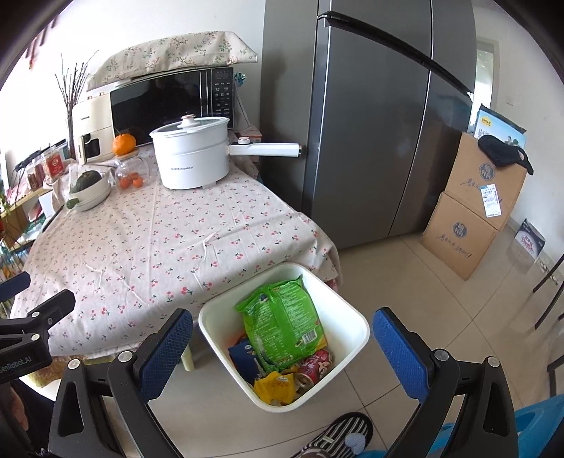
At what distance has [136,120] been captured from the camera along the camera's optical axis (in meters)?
0.513

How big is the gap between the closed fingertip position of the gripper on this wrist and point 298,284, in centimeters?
29.6

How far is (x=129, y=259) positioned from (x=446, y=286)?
1063 millimetres

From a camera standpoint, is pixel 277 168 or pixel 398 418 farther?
pixel 277 168

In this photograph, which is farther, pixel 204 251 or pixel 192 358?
pixel 192 358

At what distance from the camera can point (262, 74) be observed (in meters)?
0.762

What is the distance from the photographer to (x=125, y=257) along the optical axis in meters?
0.346

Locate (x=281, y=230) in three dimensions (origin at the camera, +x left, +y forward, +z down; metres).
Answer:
(0.004, 0.417, -0.033)

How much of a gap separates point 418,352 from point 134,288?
0.376 meters

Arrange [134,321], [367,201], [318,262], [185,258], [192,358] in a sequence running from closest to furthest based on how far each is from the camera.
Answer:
1. [134,321]
2. [185,258]
3. [318,262]
4. [192,358]
5. [367,201]

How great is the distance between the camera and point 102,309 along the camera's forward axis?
0.817 feet

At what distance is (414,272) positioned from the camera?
78.1 centimetres

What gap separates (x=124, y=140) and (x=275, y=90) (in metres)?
0.571

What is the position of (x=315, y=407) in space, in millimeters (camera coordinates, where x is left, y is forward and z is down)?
(-77, 420, 389)

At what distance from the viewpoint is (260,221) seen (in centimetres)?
42.5

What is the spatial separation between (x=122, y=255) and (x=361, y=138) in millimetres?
655

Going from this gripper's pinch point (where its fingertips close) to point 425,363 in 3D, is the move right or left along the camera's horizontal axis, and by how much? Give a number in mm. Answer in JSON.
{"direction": "right", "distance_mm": 51}

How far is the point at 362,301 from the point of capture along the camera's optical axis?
67.1cm

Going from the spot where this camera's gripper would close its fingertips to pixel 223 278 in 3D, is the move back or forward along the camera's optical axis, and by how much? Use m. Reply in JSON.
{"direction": "forward", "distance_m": 0.201}

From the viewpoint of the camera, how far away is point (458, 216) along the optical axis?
0.705m

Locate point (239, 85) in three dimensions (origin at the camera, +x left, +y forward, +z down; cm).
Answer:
(19.1, 73.0, -70.1)

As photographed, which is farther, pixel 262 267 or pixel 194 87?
pixel 194 87

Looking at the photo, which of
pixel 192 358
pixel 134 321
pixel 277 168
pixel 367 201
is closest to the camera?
pixel 134 321

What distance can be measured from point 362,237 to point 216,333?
647 mm

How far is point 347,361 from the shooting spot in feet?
0.905

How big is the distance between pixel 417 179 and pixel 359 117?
0.421 meters

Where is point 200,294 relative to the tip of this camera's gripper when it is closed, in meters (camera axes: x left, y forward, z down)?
(0.130, 0.187, 0.036)
